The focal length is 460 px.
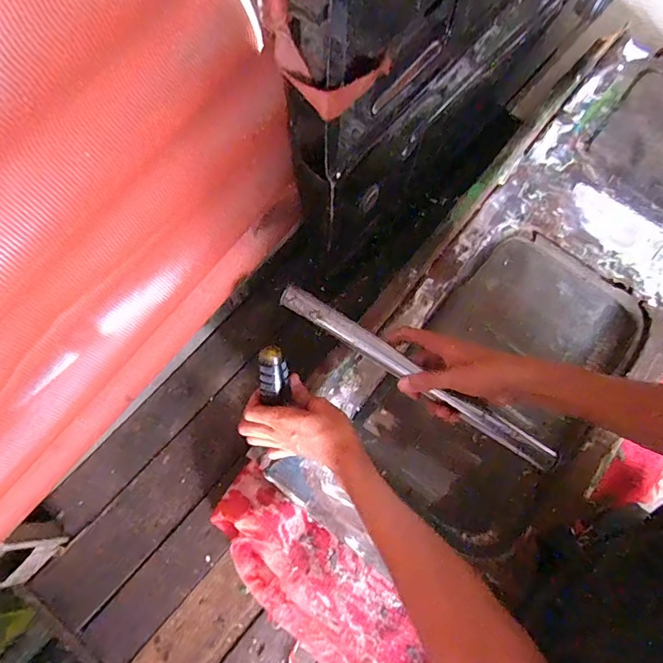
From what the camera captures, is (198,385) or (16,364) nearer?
(16,364)

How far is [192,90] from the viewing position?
39.8 cm

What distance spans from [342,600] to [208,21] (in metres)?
0.629

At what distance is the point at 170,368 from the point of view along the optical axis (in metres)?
0.686

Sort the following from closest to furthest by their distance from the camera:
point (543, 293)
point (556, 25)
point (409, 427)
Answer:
point (409, 427) → point (543, 293) → point (556, 25)

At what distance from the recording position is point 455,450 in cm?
60.1

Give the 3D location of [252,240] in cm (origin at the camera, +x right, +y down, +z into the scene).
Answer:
(-9.3, -10.5, 55.8)

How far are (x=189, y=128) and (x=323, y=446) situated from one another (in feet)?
1.068

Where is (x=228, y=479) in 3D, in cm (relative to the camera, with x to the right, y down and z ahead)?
(-14.7, 21.5, 64.6)

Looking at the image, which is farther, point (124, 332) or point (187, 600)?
point (187, 600)

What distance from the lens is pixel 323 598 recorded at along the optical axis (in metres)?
0.568

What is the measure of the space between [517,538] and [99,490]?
57.8 cm

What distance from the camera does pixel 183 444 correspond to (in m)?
0.668

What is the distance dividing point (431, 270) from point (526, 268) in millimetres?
155

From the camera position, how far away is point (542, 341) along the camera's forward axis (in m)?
0.667

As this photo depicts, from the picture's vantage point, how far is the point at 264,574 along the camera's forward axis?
0.591 meters

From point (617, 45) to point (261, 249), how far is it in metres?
0.743

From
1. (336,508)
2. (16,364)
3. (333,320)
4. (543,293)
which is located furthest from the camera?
(543,293)

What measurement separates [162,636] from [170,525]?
0.137m

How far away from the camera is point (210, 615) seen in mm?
585

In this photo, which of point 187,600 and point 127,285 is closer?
point 127,285

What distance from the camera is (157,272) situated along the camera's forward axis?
1.497ft

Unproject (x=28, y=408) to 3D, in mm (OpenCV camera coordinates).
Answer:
(-260, 68, 399)
